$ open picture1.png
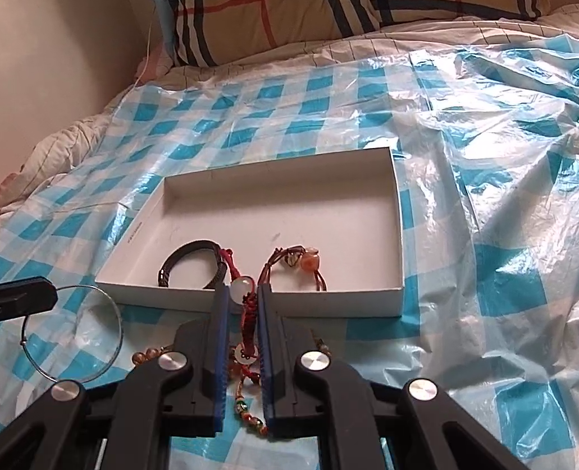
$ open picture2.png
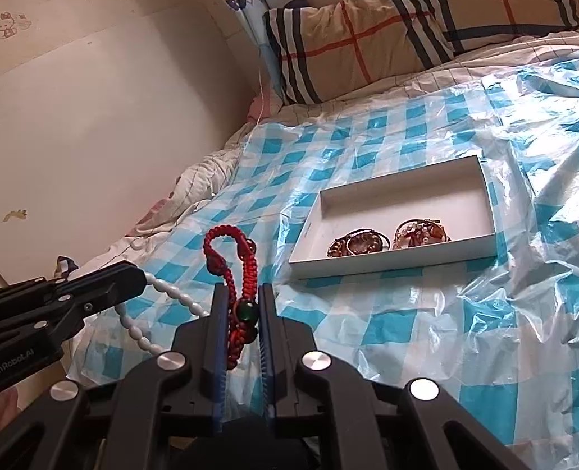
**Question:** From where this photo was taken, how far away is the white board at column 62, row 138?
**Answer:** Approximately 0.804 m

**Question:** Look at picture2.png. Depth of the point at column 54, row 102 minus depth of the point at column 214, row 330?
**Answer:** Approximately 0.688 m

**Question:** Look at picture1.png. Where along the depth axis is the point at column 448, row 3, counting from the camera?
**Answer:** Approximately 0.708 m

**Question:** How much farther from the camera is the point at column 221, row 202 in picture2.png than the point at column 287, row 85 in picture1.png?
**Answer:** 0.170 m

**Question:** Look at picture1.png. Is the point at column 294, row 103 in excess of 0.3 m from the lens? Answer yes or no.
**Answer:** Yes

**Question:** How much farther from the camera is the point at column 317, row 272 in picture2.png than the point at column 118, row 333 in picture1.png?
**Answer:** 0.196 m

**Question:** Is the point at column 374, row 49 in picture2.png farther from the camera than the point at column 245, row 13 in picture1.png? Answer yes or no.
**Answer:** Yes

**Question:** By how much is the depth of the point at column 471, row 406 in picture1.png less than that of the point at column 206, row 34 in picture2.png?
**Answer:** 1.155 m

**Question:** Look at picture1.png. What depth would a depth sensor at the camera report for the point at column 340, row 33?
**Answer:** Approximately 0.828 m

